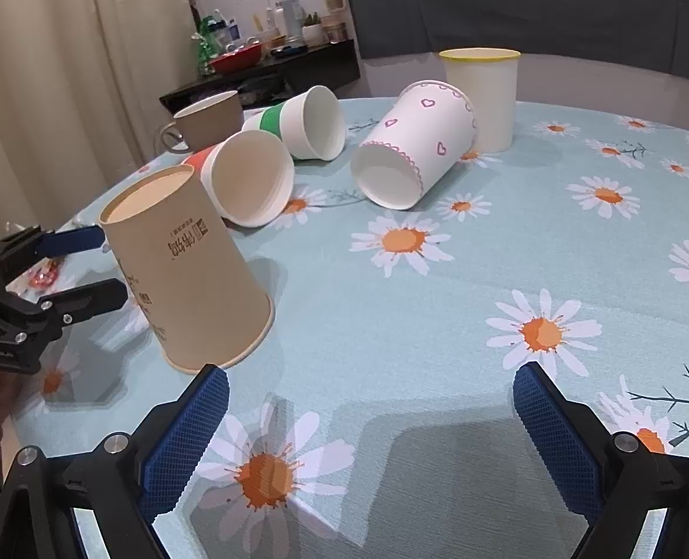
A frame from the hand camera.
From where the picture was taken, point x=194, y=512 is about 4.5 in away.
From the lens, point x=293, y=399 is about 5.9 in away.
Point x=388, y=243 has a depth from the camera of 8.6 in.
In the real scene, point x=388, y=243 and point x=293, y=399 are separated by 4.4 in, point to point.
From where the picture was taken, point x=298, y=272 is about 8.5 in away.
